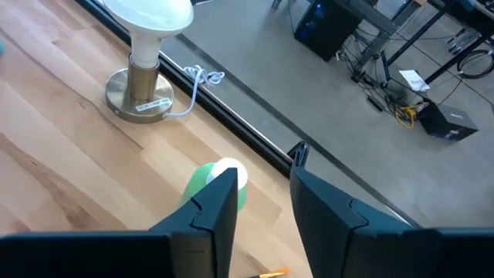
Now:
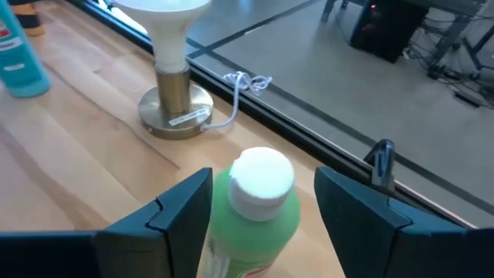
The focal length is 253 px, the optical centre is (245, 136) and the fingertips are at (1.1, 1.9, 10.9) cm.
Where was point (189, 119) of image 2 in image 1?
[153, 106]
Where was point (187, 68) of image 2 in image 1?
[158, 64]
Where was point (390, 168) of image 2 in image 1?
[304, 162]
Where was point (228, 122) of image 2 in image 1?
[186, 112]
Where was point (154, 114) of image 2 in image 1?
[121, 99]
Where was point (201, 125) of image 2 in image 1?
[163, 113]
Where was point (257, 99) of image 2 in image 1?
[212, 95]
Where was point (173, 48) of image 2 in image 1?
[149, 49]
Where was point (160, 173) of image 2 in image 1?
[126, 152]
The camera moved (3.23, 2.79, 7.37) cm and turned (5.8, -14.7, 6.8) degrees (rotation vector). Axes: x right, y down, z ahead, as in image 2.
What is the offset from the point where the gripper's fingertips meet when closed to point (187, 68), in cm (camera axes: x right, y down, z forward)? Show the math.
Match in image 1: (158, 64)
Lens distortion: small
Without the rotation = (158, 64) rotated by (-5.8, 14.7, -6.8) degrees = (221, 100)
Parallax in x = 221 − 187 = 34 px
Pixels from centre = 221 − 245 = -24 px
Depth = (focal length × move right − pixels from centre × move ahead) ÷ parallax = (253 × 3.23 − (-24) × 7.37) ÷ 34 = (817.19 − (-176.88)) ÷ 34 = 994.07 ÷ 34 = 29.2 cm
Right of the camera = (x − centre x) × depth ÷ focal length = (187 − 245) × 29.2 ÷ 253 = -6.7 cm
Down from the camera = (y − centre y) × depth ÷ focal length = (68 − 136) × 29.2 ÷ 253 = -7.8 cm
Offset = (right, down, depth) − fingertips = (-6.7, -7.8, 29.2) − (1.1, 1.9, 10.9) = (-7.8, -9.7, 18.3) cm
Would closing now pinch that exact spot? no
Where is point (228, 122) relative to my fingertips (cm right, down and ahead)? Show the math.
Match in image 1: (186, 112)
Lens distortion: small
Without the rotation = (186, 112) rotated by (-5.8, 14.7, -6.8) degrees = (251, 141)
Parallax in x = 251 − 228 = 23 px
Pixels from centre = 251 − 245 = 6 px
Depth = (focal length × move right − pixels from centre × move ahead) ÷ parallax = (253 × 3.23 − 6 × 7.37) ÷ 23 = (817.19 − 44.22) ÷ 23 = 772.97 ÷ 23 = 33.6 cm
Right of the camera = (x − centre x) × depth ÷ focal length = (228 − 245) × 33.6 ÷ 253 = -2.3 cm
Down from the camera = (y − centre y) × depth ÷ focal length = (122 − 136) × 33.6 ÷ 253 = -1.9 cm
Offset = (right, down, depth) − fingertips = (-2.3, -1.9, 33.6) − (1.1, 1.9, 10.9) = (-3.4, -3.8, 22.7) cm
Would closing now pinch that exact spot? no
